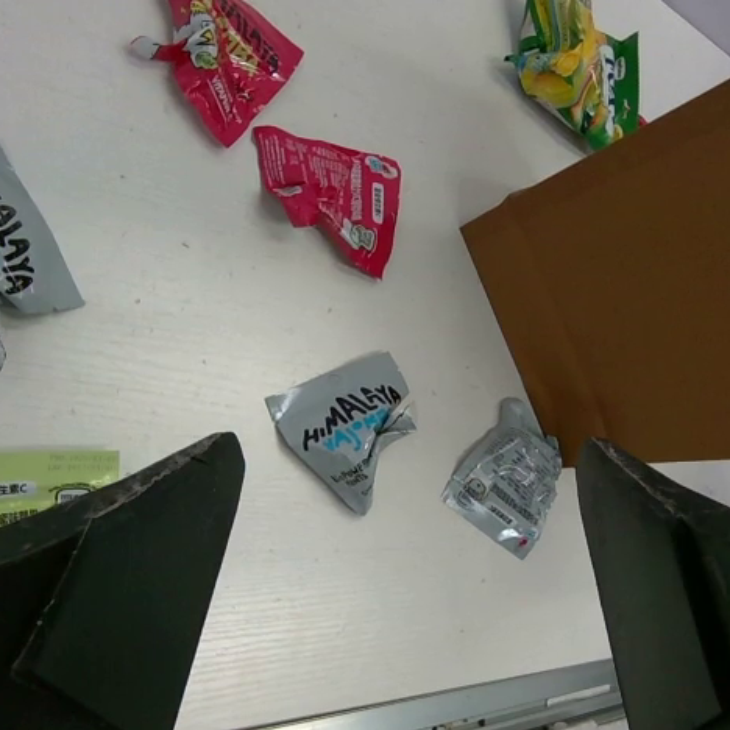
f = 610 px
> How wide does the hand have to open to take the silvery blue-grey snack packet @ (x=337, y=420) in centimeters?
7.0 centimetres.
> what depth is the red packet @ (x=337, y=187) at
Measure in centimeters.
39.7 centimetres.
